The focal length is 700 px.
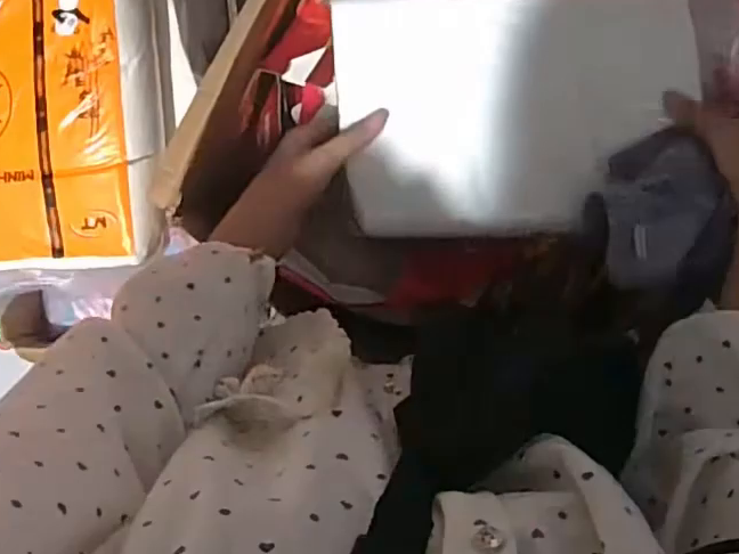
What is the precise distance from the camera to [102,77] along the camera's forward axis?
586 mm

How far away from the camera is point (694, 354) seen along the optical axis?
0.389 metres

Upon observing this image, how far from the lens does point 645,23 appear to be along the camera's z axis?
1.609 ft

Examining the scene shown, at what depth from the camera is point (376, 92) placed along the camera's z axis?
51.8 cm

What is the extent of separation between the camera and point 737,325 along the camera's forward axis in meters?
0.377

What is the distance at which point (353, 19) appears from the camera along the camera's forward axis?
52.0 cm

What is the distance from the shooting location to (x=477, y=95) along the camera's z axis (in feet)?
1.665

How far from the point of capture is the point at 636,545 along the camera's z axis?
0.237 meters

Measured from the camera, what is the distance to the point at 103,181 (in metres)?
0.608
